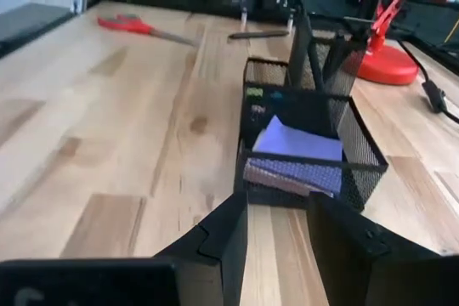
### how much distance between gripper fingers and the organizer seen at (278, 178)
10.1 cm.

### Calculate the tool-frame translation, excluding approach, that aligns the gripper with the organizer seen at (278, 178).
0.8 cm right, 3.6 cm down.

